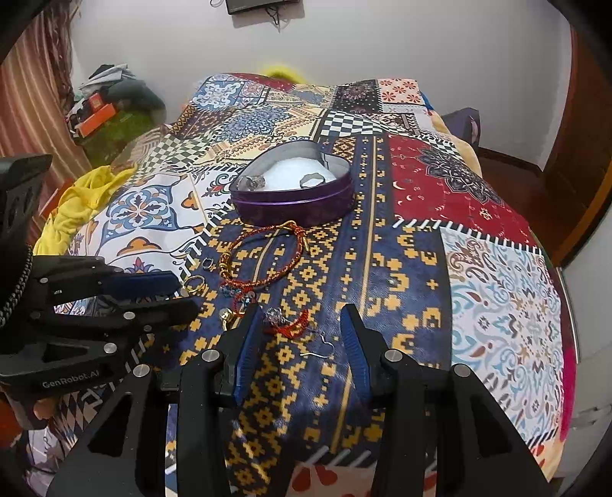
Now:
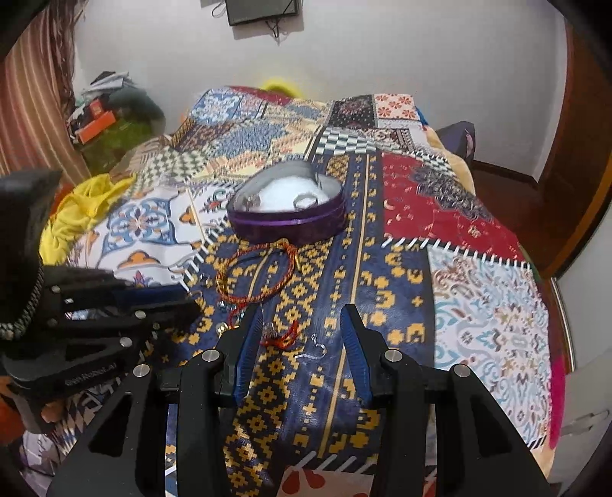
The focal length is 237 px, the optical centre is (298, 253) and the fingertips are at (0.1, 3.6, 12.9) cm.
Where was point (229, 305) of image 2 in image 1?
[233, 289]
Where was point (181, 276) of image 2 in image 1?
[183, 261]
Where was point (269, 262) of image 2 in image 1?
[275, 245]
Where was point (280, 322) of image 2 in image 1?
[288, 307]
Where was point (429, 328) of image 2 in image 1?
[445, 312]
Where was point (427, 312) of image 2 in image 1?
[442, 295]
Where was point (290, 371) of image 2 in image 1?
[300, 360]
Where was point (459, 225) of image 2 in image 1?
[470, 207]
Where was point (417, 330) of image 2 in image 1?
[433, 315]
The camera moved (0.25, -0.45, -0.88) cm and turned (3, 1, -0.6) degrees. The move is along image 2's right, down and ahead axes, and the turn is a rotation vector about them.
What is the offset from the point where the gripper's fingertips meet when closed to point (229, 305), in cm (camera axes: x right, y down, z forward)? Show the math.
Match in image 1: (233, 289)
Lens distortion: small
With the camera's turn undone = (233, 289) rotated by (-3, -1, 0.6) degrees = (227, 301)
Shift in y = 301 - 305 = -4 px, too small to triangulate
Depth by eye ≈ 16.1 cm
Right of the camera ≈ -4.9 cm
Down from the camera ≈ 3.7 cm
From the fingertips = (right, down, depth) - fingertips = (-4.9, 3.7, 16.1) - (0.1, 3.6, 12.9) = (-5.0, 0.1, 3.2) cm
Between the fingers? no
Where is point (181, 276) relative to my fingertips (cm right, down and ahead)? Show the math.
Match in image 1: (183, 261)
Lens distortion: small
With the camera's turn undone = (183, 261) rotated by (-3, -1, 0.6) degrees = (177, 272)
Shift in x = 177 - 181 = -4 px, too small to triangulate
Depth by eye ≈ 18.8 cm
Right of the camera ≈ -10.2 cm
Down from the camera ≈ 2.1 cm
From the fingertips = (right, down, depth) - fingertips = (-10.2, 2.1, 18.8) - (0.1, 3.6, 12.9) = (-10.3, -1.5, 5.9) cm
Between the fingers? no
